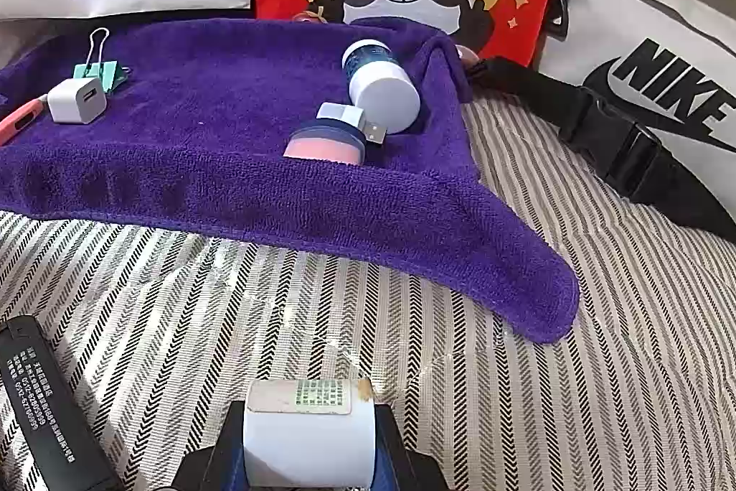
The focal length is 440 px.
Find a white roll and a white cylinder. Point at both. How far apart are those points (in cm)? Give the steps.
White roll: pixel (310, 433), depth ~ 9.5 cm
White cylinder: pixel (381, 87), depth ~ 20.9 cm
Difference in the image plane ~ 14.7 cm
Depth difference = 20.9 - 9.5 = 11.4 cm
Straight-line distance = sqrt(difference in the image plane**2 + depth difference**2) = sqrt(14.7**2 + 11.4**2) = 18.6 cm
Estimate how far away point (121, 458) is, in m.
0.117
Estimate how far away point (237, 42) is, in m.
0.292
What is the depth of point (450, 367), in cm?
14.0
